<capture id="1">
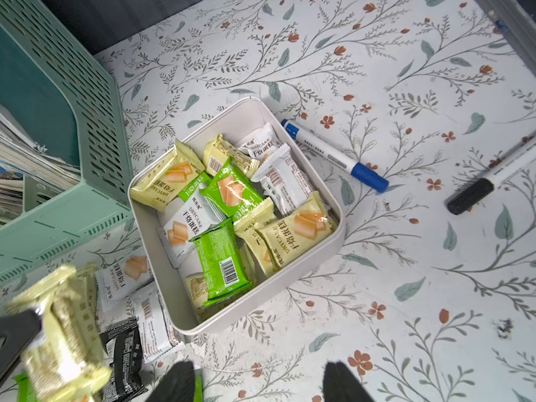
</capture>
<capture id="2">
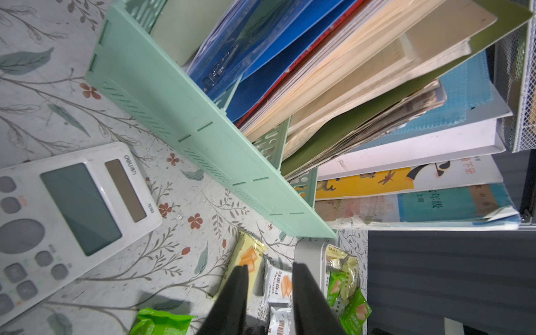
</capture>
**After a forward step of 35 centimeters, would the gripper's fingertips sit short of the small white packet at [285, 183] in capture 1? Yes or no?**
No.

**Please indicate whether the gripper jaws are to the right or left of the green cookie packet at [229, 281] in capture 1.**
right

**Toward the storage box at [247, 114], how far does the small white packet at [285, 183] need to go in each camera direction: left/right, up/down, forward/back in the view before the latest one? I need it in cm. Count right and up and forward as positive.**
[-4.2, 8.3, 4.2]

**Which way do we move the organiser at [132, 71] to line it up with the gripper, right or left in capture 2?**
right

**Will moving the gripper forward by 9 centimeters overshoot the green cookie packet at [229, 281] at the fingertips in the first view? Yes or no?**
No.

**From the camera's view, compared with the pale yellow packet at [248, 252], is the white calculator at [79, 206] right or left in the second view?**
left

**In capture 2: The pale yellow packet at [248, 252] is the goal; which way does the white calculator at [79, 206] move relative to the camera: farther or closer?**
farther

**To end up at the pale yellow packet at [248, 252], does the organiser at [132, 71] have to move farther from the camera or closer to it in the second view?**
farther

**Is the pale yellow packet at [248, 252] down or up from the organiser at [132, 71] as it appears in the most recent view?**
down

